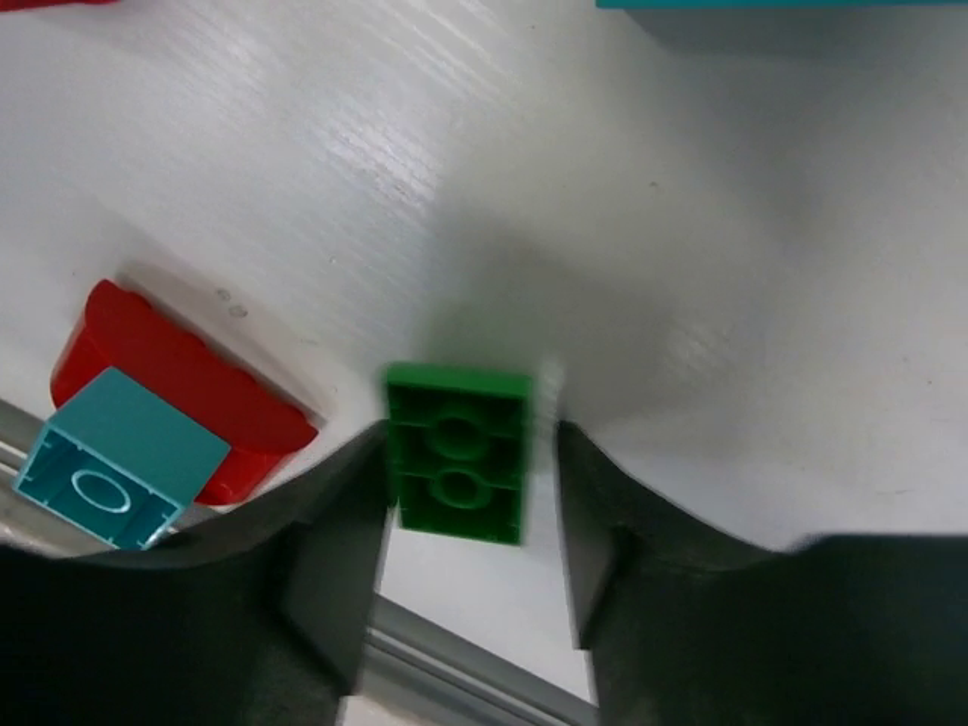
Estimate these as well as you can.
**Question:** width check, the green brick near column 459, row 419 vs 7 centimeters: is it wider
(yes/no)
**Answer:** no

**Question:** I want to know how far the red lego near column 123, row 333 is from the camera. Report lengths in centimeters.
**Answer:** 13.6

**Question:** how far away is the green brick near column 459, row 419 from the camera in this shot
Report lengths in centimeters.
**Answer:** 12.7

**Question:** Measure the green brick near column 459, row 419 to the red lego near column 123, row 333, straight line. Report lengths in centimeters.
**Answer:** 8.1

